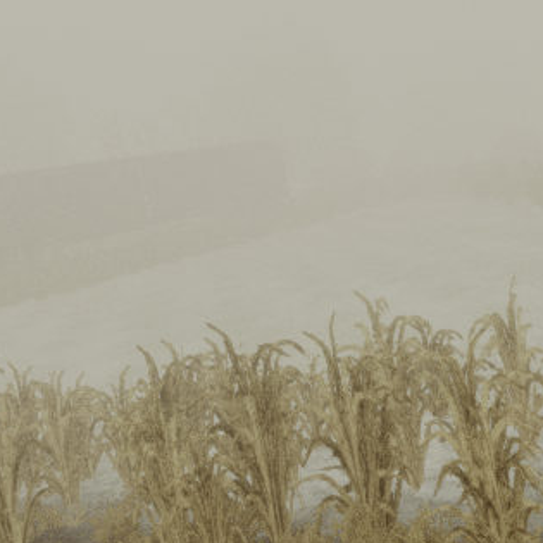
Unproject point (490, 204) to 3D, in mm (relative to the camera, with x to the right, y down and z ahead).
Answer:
(10816, -3322, 25685)

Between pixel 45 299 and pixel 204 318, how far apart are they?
1105 cm

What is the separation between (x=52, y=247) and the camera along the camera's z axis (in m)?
27.8

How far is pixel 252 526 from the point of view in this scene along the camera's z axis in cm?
483

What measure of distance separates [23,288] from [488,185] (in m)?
21.8

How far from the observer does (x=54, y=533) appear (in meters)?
6.60

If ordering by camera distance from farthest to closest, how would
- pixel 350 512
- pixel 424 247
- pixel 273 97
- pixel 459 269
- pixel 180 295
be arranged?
pixel 273 97 → pixel 180 295 → pixel 424 247 → pixel 459 269 → pixel 350 512

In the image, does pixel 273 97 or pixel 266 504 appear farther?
pixel 273 97

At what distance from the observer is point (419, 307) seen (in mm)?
12630

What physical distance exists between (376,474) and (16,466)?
11.7 feet

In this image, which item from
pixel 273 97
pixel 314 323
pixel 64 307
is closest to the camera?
pixel 314 323

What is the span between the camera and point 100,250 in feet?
95.4

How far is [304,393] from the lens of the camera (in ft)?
22.6

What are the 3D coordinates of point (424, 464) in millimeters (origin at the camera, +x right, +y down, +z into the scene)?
(1710, 2076, 6131)

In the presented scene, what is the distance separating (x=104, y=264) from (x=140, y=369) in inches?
559

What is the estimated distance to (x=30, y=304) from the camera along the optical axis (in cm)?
2590

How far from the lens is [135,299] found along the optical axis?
22.8 m

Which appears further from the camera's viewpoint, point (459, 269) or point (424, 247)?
point (424, 247)

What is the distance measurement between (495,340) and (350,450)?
6.02 feet

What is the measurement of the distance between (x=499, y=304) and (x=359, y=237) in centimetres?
1435

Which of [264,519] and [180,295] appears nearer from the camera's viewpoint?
[264,519]
